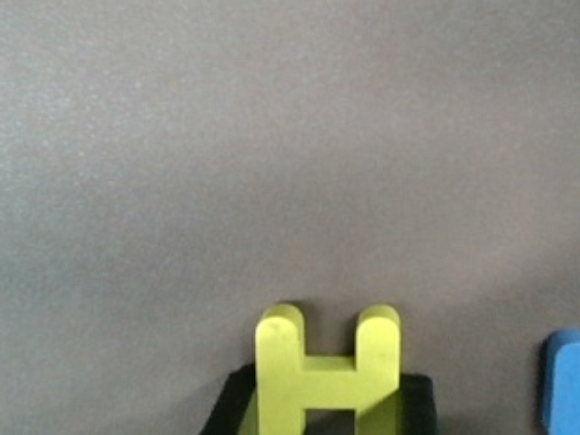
Operator: What is the distance between point x=137, y=236 and point x=409, y=139, measured point to point, in inches? Format: JSON
Robot: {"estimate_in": 2.4}
Operator: depth from camera for point x=450, y=275
[inches] Format: JSON
Robot: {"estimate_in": 6.0}
Operator: Give me the direct distance from point x=455, y=101 to point x=372, y=208. [inches] Format: JSON
Robot: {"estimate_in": 1.1}
Operator: Under 3 inches from the camera, point x=409, y=139? Format: JSON
Robot: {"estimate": false}
